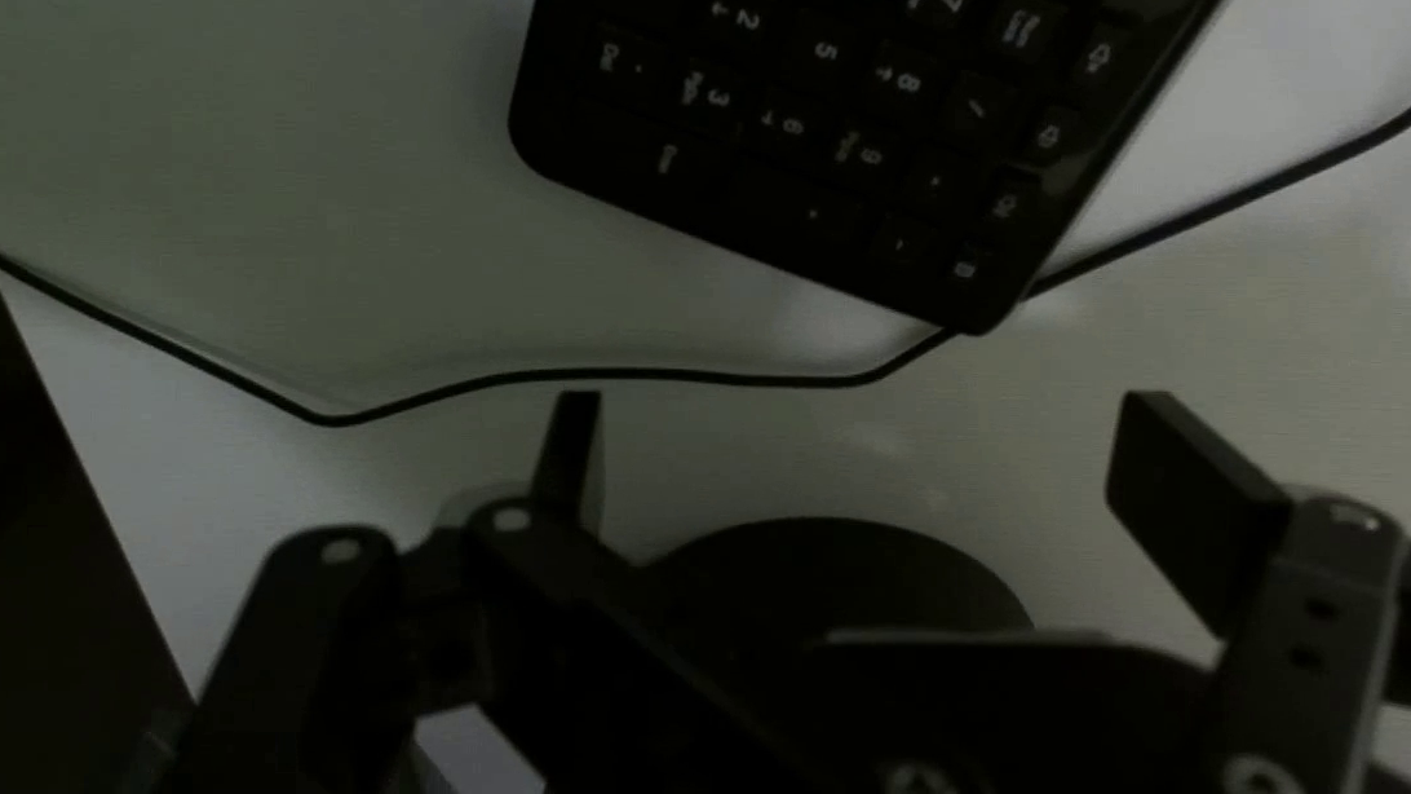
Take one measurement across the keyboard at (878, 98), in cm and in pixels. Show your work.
Physical size ≈ 14.6 cm
Edge pixels: (513, 98), (1154, 98)
Size in pixels = 1154 − 513 = 641 px
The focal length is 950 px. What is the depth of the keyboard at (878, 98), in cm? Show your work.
Depth = focal length × physical size ÷ size in pixels = 950 × 14.6 ÷ 641 = 21.6 cm
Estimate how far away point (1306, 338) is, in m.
0.272
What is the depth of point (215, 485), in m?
0.340
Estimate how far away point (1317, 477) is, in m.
0.304
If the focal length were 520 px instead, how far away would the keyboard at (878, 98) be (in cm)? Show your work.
Depth = focal length × physical size ÷ size in pixels = 520 × 14.6 ÷ 641 = 11.8 cm
